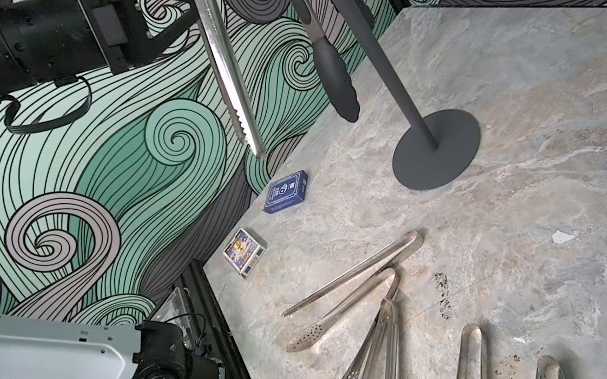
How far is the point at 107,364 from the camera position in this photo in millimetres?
475

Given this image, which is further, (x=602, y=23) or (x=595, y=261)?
(x=602, y=23)

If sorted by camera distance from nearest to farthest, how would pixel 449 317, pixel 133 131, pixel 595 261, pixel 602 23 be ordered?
pixel 595 261 < pixel 449 317 < pixel 602 23 < pixel 133 131

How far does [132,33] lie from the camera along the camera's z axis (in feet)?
1.075

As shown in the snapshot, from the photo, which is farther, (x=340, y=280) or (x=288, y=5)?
(x=288, y=5)

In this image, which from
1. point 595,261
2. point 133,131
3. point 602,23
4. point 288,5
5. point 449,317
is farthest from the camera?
point 288,5

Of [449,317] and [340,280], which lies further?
[340,280]

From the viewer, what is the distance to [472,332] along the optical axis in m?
0.374

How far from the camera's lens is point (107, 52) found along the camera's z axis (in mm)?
310

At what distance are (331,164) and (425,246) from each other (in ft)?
0.888

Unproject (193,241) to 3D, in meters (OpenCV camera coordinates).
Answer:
(-0.241, 0.111, 0.838)

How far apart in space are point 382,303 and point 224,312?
1.088 feet

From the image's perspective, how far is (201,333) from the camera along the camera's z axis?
26.54 inches

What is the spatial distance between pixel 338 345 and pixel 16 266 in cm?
60.2

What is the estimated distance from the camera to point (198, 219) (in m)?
0.826

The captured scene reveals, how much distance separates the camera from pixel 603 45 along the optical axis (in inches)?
18.01

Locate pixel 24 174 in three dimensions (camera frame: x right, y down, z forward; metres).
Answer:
(-0.464, -0.022, 0.658)

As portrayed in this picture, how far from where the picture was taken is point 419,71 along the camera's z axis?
67.3 cm

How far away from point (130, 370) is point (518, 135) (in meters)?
0.586

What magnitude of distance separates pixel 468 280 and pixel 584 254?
11.8 cm

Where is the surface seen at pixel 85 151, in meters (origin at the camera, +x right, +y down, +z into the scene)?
(-0.382, -0.061, 0.688)

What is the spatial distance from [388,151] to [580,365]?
38.7 centimetres

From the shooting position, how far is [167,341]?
20.74 inches
